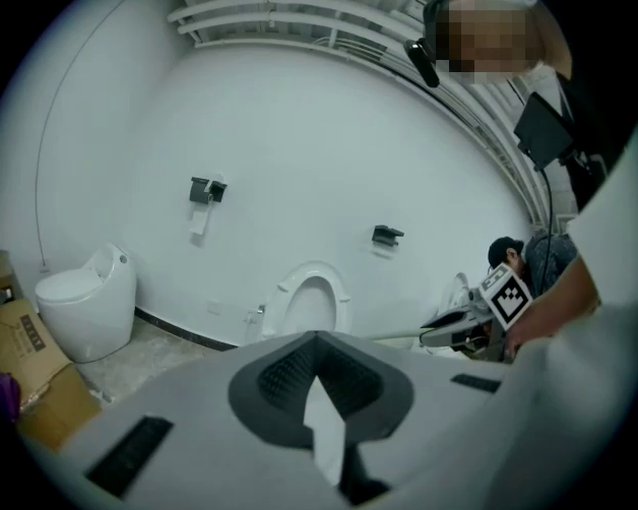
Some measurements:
Looking at the surface at (258, 351) and the surface at (368, 333), the one further back is the surface at (368, 333).
Of the surface at (235, 210) and the surface at (352, 390), the camera is closer to the surface at (352, 390).
Measured in 3D, the distance from the surface at (235, 210) to the surface at (451, 273) is 69.7 inches.
The surface at (291, 121) appears at a camera distance of 31.4 inches.
From where the picture was taken, the surface at (264, 306) is about 24.8 inches away.
